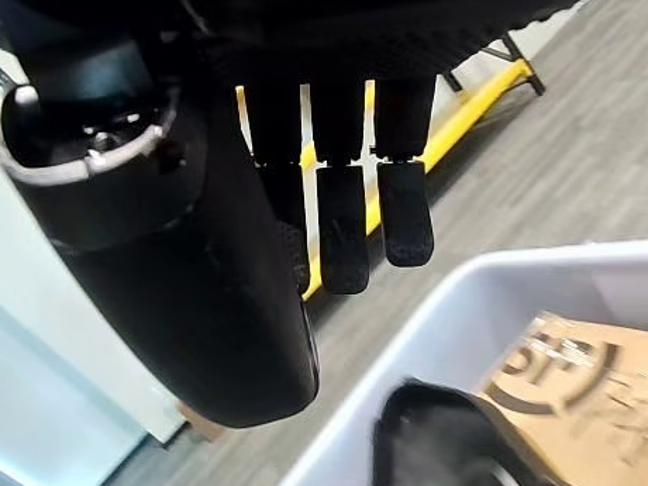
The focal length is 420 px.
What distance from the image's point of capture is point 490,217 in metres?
1.534

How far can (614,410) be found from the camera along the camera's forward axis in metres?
0.257

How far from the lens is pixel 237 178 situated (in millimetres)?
62

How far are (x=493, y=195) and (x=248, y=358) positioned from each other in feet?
5.591

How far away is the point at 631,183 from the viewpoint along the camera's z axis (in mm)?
1155

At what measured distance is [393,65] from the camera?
0.239 feet

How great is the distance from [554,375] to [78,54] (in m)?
0.331

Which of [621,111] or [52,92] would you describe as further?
[621,111]

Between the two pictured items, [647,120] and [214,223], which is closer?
[214,223]

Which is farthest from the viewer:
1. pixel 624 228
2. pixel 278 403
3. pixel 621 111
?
pixel 621 111

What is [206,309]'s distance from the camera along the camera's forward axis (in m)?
0.065

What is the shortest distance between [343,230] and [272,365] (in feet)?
0.227

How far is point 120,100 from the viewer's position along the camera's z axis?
2.05 inches

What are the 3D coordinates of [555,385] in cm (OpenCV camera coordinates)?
(15.3, 9.4, 29.4)

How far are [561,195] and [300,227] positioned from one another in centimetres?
142.1

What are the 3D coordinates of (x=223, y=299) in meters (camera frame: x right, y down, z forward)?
(-0.016, 0.009, 0.065)

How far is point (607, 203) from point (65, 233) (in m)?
1.350

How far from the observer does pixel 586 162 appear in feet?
4.517

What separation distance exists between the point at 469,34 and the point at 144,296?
6.1cm

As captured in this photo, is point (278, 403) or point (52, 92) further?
point (278, 403)

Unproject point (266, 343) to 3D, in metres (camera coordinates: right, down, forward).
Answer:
(-0.010, 0.017, 0.073)

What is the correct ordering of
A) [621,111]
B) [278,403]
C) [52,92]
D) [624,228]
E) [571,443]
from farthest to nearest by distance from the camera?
1. [621,111]
2. [624,228]
3. [571,443]
4. [278,403]
5. [52,92]

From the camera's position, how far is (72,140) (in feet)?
0.174
